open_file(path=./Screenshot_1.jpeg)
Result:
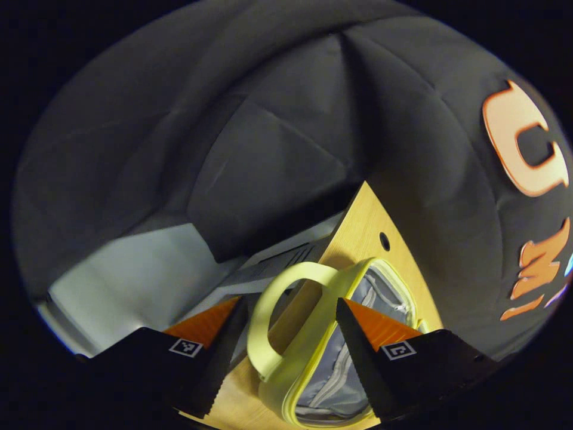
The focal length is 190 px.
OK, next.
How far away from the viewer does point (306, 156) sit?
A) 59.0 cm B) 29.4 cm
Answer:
A
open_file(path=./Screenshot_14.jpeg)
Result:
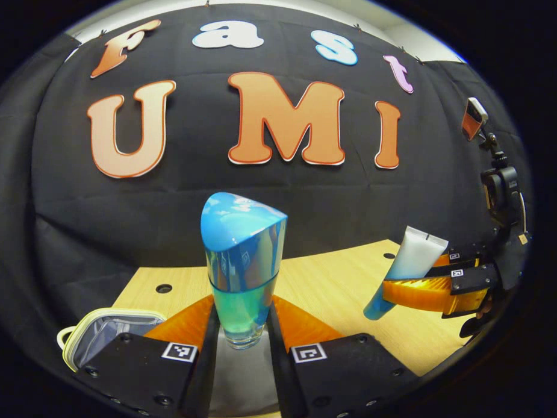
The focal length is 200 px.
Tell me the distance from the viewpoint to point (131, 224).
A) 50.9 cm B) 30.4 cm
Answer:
A
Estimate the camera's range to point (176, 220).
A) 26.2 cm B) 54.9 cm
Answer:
B
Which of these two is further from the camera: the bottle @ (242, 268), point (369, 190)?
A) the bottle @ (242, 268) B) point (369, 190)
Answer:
B
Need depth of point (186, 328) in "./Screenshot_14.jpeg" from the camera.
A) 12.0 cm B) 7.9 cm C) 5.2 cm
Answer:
B
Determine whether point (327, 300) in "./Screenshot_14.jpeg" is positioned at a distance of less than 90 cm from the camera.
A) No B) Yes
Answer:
B
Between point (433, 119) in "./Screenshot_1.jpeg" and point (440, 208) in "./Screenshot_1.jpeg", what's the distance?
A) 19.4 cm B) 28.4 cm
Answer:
B
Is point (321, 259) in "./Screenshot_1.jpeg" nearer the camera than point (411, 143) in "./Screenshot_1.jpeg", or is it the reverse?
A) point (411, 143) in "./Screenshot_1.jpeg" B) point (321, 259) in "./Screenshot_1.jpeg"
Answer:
B
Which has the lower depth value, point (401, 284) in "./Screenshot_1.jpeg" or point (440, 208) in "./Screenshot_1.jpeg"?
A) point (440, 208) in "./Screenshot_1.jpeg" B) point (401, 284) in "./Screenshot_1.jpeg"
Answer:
B
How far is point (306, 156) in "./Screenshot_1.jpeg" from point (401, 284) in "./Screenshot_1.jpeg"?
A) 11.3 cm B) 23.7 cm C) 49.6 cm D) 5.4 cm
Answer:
C
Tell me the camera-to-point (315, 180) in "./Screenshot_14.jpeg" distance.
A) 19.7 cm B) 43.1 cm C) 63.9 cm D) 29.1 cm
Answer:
C
